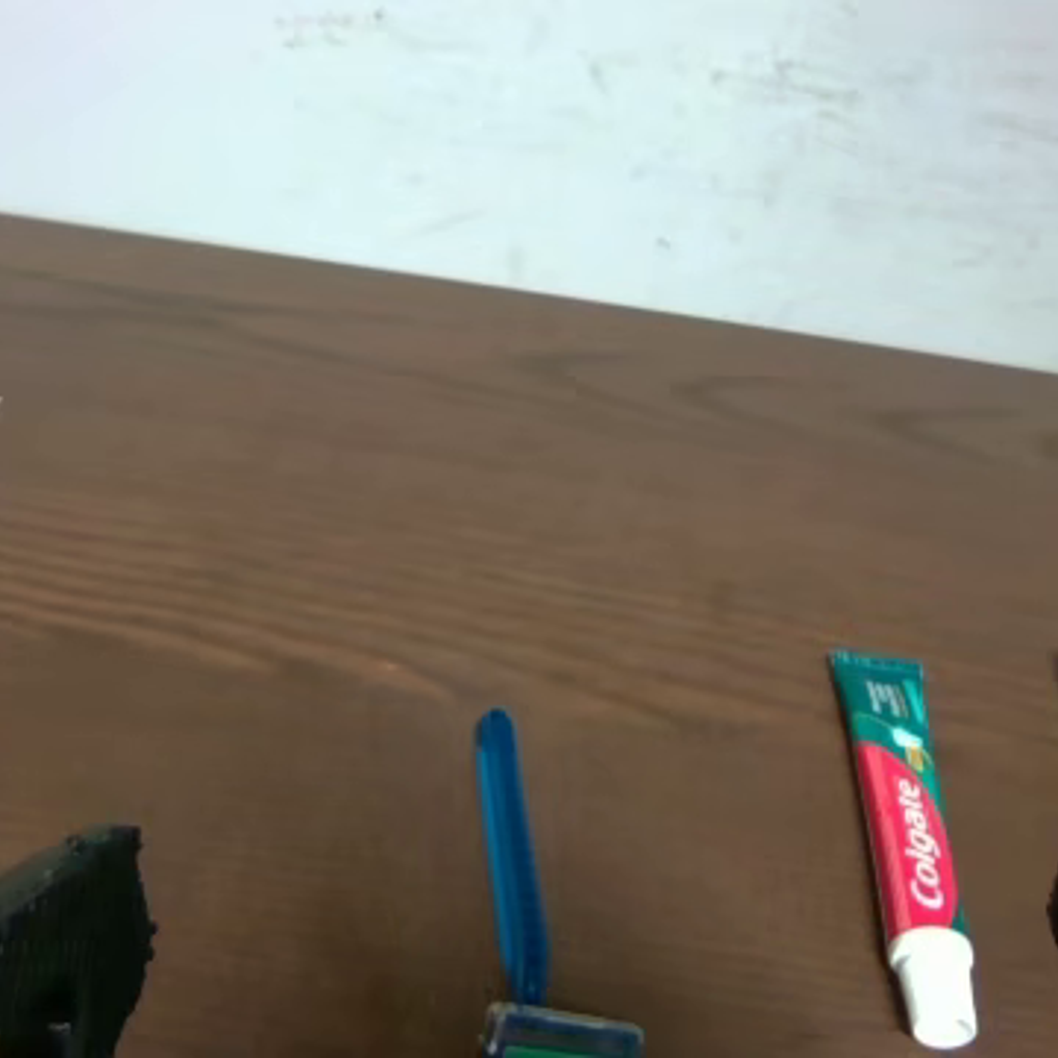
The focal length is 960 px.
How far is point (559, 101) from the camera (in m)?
0.526
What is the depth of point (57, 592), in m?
0.336
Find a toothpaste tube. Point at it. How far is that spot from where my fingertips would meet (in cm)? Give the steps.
Where the fingertips would meet: at (573, 869), depth ≈ 9.5 cm
Toothpaste tube: at (880, 680), depth ≈ 34.0 cm
Forward = object depth - fingertip depth = 34.0 - 9.5 = 24.5 cm
Right of the fingertips ≈ 10.7 cm
Down from the fingertips ≈ 1.9 cm
Straight-line distance = √(forward² + right² + down²) = √(24.5² + 10.7² + 1.9²) = 26.8 cm
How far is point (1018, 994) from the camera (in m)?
0.262
